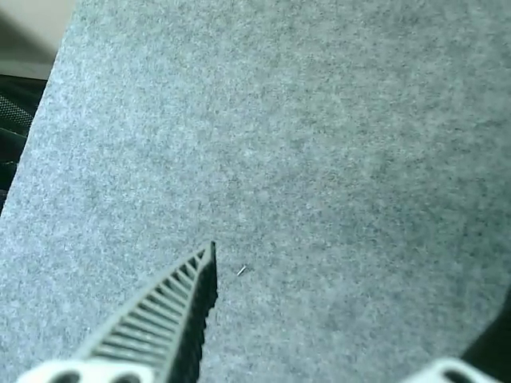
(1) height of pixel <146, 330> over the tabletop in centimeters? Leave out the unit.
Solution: 15.6
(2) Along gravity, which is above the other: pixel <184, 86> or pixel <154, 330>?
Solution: pixel <154, 330>
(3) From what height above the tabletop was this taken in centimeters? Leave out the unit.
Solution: 23.2
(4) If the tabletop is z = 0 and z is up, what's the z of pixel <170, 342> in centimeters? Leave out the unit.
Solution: 15.6
